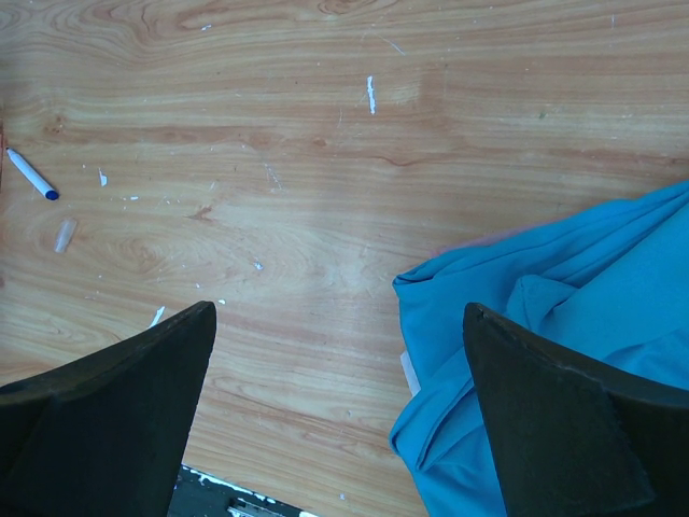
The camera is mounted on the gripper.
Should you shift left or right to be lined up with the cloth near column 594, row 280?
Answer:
right
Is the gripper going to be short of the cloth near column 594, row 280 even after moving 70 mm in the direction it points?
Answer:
no
